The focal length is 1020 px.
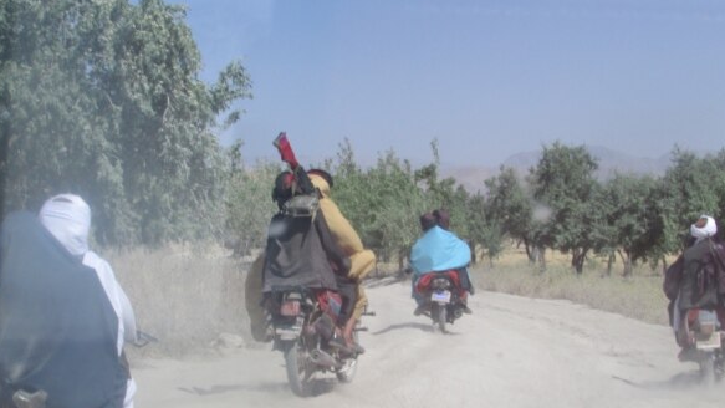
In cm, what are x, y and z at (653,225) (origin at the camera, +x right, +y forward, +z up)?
(1470, 5251, -109)

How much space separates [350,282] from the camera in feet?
33.2

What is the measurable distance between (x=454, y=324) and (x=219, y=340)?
16.1 feet

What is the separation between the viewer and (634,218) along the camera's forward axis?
5255 centimetres

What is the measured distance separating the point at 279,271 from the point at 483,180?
177ft

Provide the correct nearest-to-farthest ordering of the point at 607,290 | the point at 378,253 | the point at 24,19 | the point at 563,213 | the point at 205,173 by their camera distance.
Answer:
the point at 24,19 → the point at 205,173 → the point at 607,290 → the point at 378,253 → the point at 563,213

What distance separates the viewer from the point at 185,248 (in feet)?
47.0

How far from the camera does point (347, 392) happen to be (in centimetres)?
993

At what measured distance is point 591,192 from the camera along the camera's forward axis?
55.0m

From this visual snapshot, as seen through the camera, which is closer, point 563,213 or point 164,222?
point 164,222

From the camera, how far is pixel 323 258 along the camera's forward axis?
381 inches

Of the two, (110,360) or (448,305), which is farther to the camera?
(448,305)

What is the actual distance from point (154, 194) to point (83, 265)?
761 cm

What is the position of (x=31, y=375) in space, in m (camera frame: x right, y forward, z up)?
(-1.57, 4.79, -0.81)

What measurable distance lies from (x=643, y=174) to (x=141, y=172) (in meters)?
46.5

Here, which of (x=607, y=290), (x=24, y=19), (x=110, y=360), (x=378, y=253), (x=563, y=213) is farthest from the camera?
(x=563, y=213)

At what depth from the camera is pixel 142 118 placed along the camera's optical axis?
478 inches

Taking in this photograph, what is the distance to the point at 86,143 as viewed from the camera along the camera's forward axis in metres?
11.1

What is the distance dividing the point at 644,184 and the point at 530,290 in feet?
90.8

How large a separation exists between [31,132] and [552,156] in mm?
50386

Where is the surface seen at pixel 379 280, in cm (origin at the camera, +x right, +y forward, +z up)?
(73, 4349, -324)

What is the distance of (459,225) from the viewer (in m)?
45.9

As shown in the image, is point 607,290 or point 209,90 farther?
point 607,290
